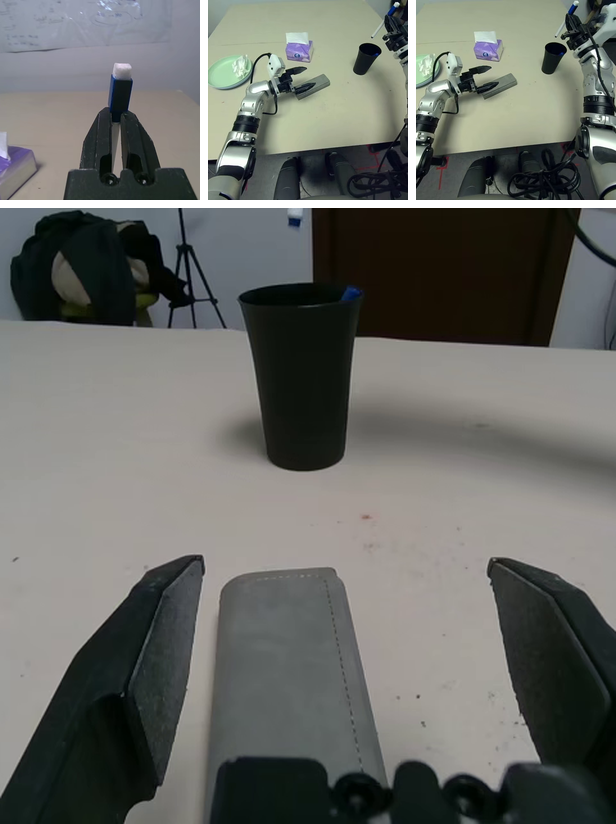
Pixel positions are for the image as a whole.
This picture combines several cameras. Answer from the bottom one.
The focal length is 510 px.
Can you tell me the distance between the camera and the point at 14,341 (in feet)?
2.413

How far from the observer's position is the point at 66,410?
1.600 feet

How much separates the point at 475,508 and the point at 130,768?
281 mm

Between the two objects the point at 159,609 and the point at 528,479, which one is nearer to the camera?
the point at 159,609

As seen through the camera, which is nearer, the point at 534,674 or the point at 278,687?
the point at 534,674

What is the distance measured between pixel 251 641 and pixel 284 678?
2.4 centimetres

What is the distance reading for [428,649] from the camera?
0.228 metres

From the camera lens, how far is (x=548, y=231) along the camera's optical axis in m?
1.806

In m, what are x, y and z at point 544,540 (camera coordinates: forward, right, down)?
(0.291, 0.136, 0.015)

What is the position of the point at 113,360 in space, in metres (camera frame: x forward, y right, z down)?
(0.634, -0.247, -0.198)

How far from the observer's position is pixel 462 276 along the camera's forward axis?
1.933 meters

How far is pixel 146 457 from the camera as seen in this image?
39.9cm

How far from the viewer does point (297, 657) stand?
19.6 cm

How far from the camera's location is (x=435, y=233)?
1.861 m

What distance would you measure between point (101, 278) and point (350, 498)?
53.08 inches

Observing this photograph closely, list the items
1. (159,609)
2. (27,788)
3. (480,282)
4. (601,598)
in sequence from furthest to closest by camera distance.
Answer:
1. (480,282)
2. (601,598)
3. (159,609)
4. (27,788)

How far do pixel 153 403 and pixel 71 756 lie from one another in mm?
472

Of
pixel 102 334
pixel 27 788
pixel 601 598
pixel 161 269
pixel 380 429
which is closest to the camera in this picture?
pixel 27 788

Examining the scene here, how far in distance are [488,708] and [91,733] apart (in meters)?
0.172

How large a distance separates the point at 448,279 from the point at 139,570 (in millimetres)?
2014

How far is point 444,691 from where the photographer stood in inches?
8.22

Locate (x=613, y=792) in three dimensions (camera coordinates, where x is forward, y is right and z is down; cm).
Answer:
(7.5, 4.6, 4.1)

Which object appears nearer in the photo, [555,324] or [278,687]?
[278,687]
